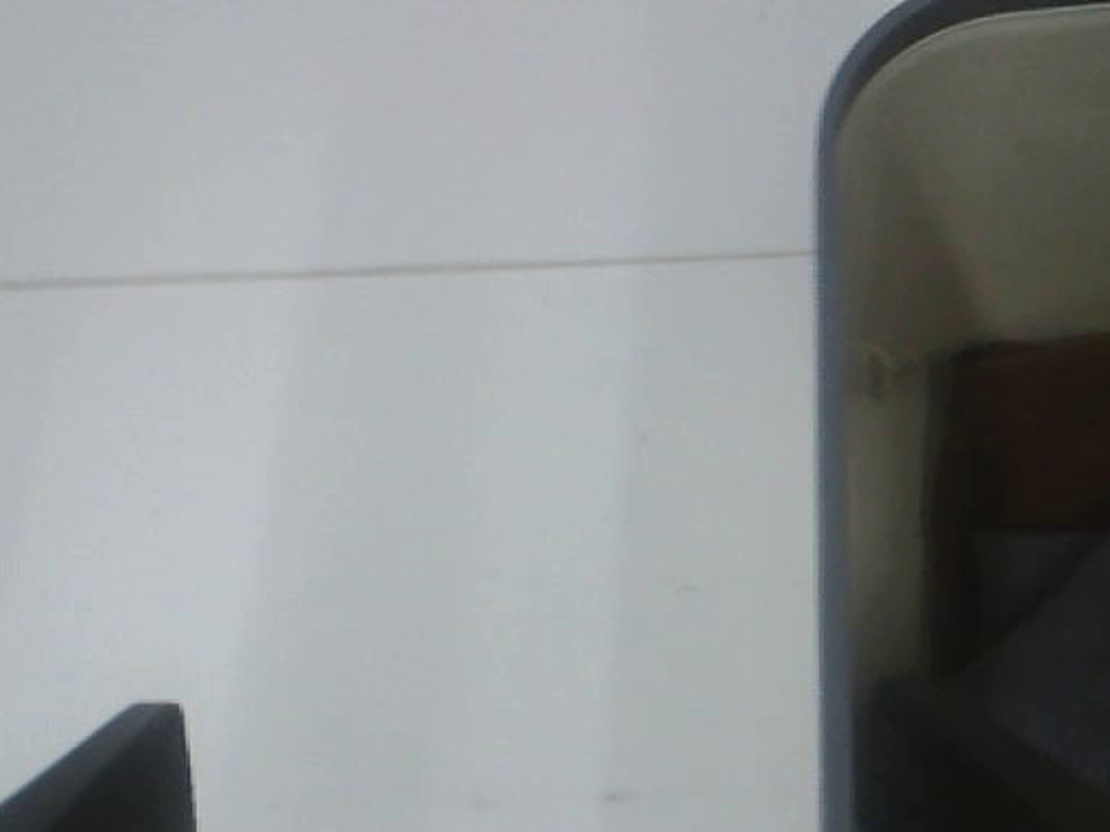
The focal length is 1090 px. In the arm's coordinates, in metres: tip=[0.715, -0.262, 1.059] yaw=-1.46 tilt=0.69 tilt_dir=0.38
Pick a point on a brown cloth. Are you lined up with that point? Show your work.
Brown cloth: at (1078, 424)
Where the gripper would land, going straight down: (664, 810)
Offset right in the picture ≈ 0.152 m
Offset up in the picture ≈ 0.132 m
Picture right, in the arm's axes = (cos(yaw), sin(yaw)) = (cos(-1.46), sin(-1.46)) = (0.111, -0.994)
Picture up, in the arm's axes = (-sin(yaw), cos(yaw)) = (0.994, 0.111)
Move = offset right × picture right + offset up × picture up = 0.152 × (0.111, -0.994) + 0.132 × (0.994, 0.111) = (0.148, -0.136) m
Goal = tip + move = (0.715, -0.262) + (0.148, -0.136) = (0.863, -0.398) m
Distance to move = √(0.148² + (-0.136)²) = 0.201 m
Lined up (within 0.02 m)? 0.201 ≥ 0.02, so no
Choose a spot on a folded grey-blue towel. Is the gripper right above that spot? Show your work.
Folded grey-blue towel: at (1100, 632)
Where the gripper would land, going straight down: (664, 810)
Offset right in the picture ≈ 0.145 m
Offset up in the picture ≈ 0.056 m
Picture right, in the arm's axes = (cos(yaw), sin(yaw)) = (cos(-1.46), sin(-1.46)) = (0.111, -0.994)
Picture up, in the arm's axes = (-sin(yaw), cos(yaw)) = (0.994, 0.111)
Move = offset right × picture right + offset up × picture up = 0.145 × (0.111, -0.994) + 0.056 × (0.994, 0.111) = (0.072, -0.138) m
Goal = tip + move = (0.715, -0.262) + (0.072, -0.138) = (0.787, -0.400) m
Distance to move = √(0.072² + (-0.138)²) = 0.156 m
Lined up (within 0.02 m)? 0.156 ≥ 0.02, so no
